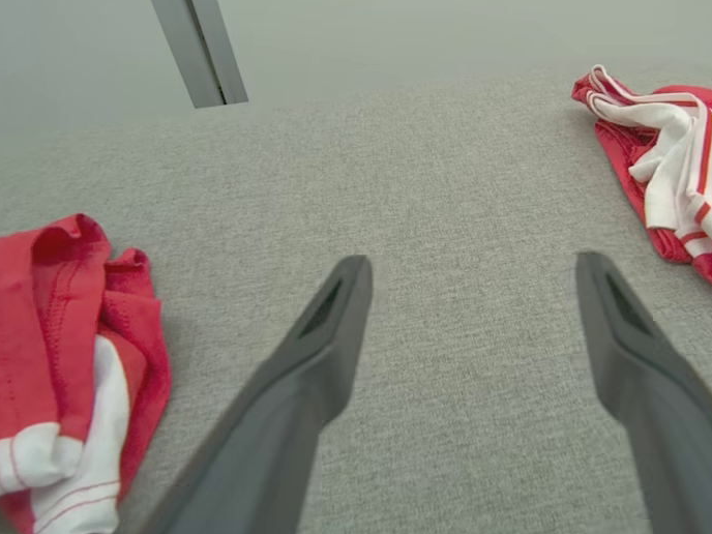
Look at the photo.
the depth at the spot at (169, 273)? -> 268 mm
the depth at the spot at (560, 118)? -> 331 mm
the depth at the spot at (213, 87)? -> 746 mm
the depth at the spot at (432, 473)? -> 176 mm
